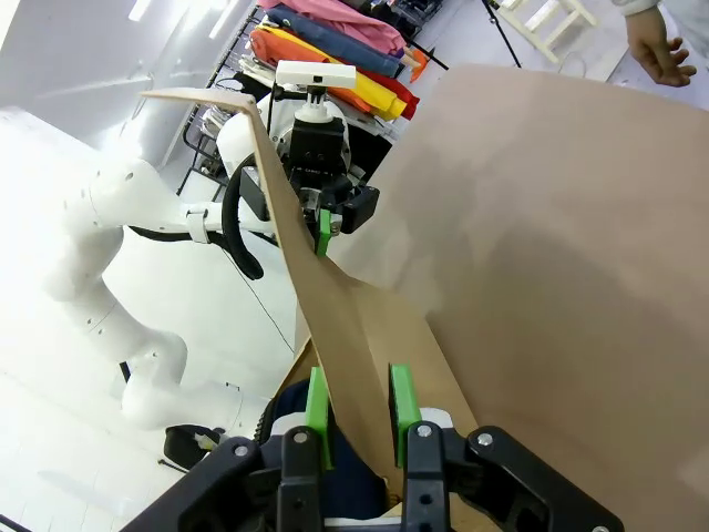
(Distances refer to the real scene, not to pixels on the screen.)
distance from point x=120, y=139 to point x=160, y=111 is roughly 89 centimeters
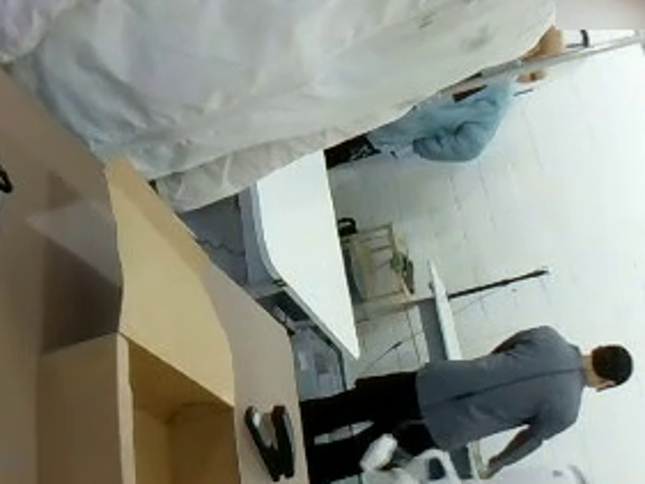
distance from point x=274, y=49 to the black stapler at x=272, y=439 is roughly 58 centimeters
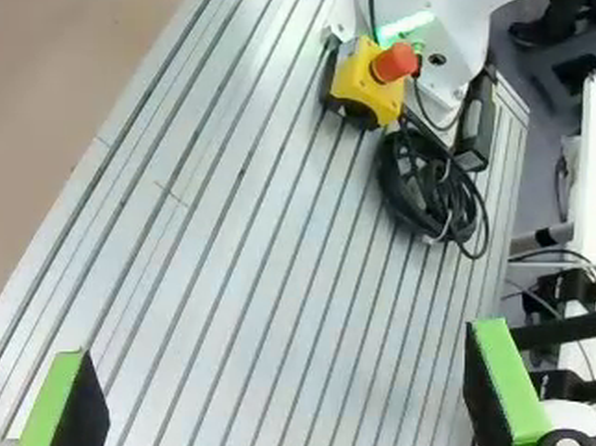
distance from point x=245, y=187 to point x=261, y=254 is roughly 7 centimeters
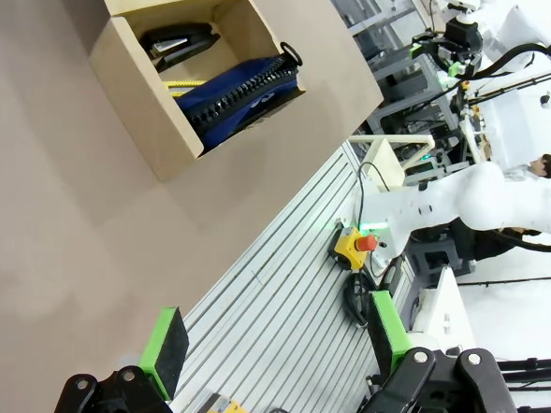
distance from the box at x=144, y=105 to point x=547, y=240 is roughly 309 centimeters
